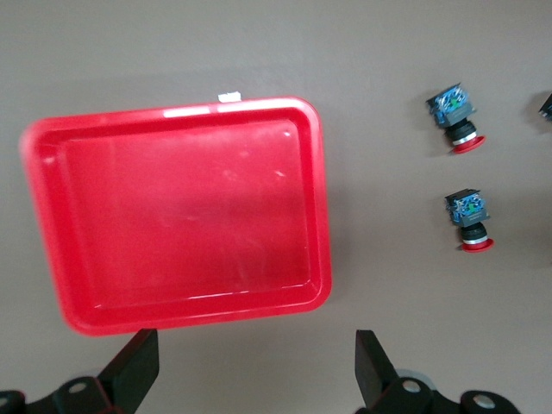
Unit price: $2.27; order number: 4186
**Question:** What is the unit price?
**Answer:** The unit price is $2.27.

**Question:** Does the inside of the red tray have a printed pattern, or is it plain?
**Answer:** It is plain red, with only some shiny reflections on it.

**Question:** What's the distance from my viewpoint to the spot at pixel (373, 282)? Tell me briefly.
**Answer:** The camera is 466 mm from the spot at pixel (373, 282).

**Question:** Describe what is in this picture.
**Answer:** A shallow red tray with rounded corners sits on a plain grey surface. To its right are two small parts with blue and black bodies and red round ends, and a bit of another dark object shows at the right edge. Two black gripper fingers reach in from the bottom.

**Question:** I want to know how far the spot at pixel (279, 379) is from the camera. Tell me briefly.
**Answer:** 493 mm.

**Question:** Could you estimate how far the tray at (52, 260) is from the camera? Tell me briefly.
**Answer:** Its depth is about 392 mm.

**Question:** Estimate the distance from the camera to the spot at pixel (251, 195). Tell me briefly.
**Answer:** Close to 424 mm.

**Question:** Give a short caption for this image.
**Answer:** Red tray and small parts on grey surface

